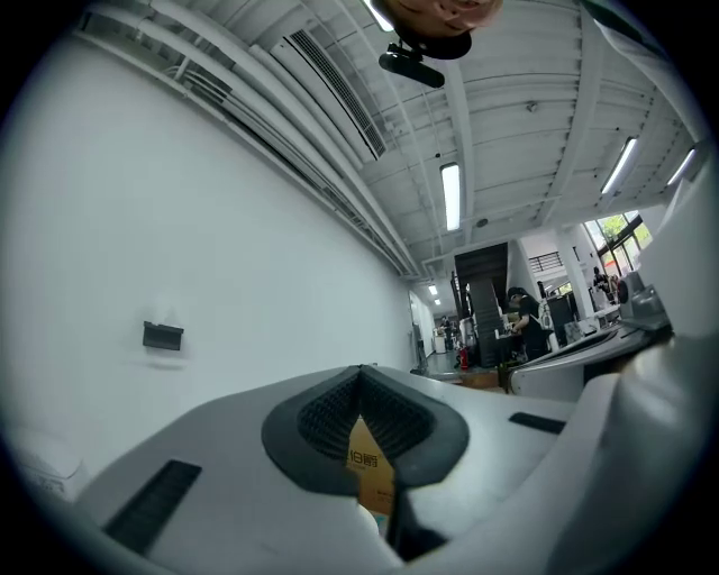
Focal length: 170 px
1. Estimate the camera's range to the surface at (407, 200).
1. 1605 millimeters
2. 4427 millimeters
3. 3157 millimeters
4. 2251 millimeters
4
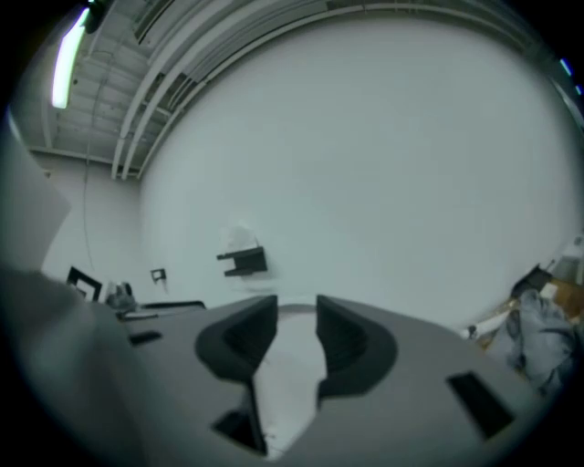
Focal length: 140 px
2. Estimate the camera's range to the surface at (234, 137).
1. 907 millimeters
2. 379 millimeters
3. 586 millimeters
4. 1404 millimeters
3
